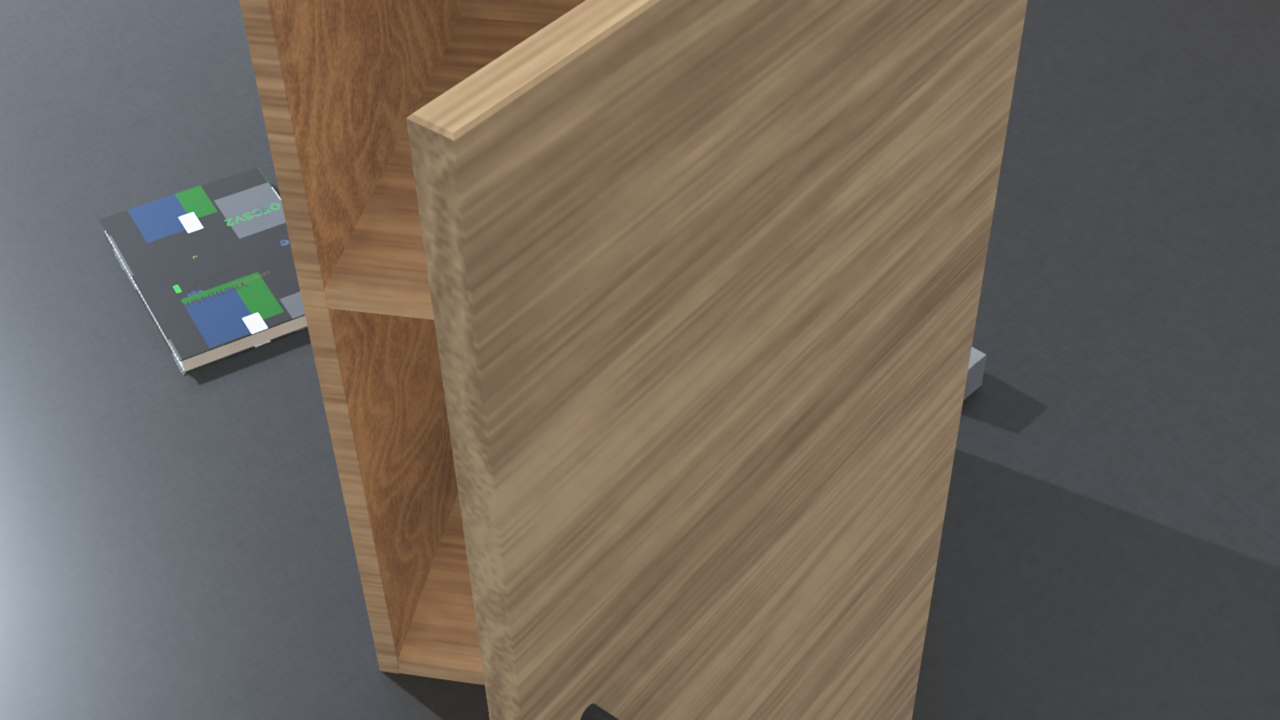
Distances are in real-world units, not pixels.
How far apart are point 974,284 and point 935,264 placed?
0.167ft

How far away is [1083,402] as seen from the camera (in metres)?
1.080

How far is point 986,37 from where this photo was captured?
1.805 feet

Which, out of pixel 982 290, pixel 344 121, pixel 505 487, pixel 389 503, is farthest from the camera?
pixel 982 290

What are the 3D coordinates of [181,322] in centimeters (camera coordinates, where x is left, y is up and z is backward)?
(32.1, 2.6, -113.6)

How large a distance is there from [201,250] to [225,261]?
24 millimetres

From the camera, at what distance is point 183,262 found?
3.888ft

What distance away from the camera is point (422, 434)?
92.0 cm

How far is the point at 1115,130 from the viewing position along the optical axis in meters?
1.309

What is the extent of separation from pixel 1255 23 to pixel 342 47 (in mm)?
984

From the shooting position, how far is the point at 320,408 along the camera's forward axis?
1089 mm

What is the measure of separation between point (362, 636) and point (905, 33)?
57.5 cm

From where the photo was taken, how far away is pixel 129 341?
1143 millimetres

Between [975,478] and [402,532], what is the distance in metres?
0.369

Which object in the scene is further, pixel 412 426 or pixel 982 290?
pixel 982 290

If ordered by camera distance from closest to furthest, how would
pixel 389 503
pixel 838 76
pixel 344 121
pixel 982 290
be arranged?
pixel 838 76 < pixel 344 121 < pixel 389 503 < pixel 982 290

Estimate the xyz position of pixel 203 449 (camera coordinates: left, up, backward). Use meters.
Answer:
(0.286, -0.059, -1.063)

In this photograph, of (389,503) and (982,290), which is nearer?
(389,503)

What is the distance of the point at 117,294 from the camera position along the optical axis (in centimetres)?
118.1

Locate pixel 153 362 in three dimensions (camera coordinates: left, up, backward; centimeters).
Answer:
(33.7, -0.2, -112.6)

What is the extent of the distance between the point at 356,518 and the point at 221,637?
0.167 m

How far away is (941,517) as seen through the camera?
0.745 m

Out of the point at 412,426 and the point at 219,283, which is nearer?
the point at 412,426
